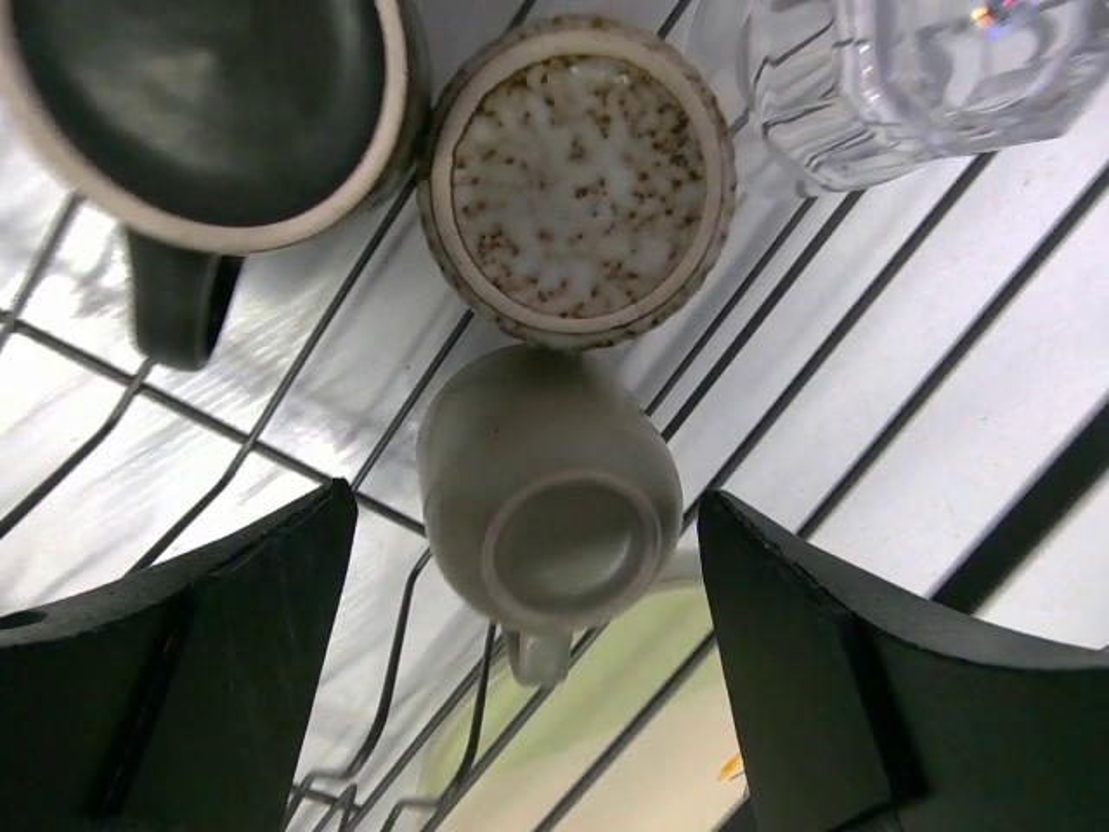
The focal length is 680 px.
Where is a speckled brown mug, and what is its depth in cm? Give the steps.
Location: (581, 174)
Edge pixels: (431, 142), (731, 224)
Apparent size = √((731 - 431)² + (224 - 142)²) = 311 px
Physical size ≈ 6.1 cm
Depth = focal length × physical size / apparent size = 680 × 6.1 / 311 = 13.3 cm
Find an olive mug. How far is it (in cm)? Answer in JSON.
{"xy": [546, 539], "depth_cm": 14.8}
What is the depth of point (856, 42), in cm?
10.9
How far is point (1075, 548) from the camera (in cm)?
30.4
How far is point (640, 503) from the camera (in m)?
0.149
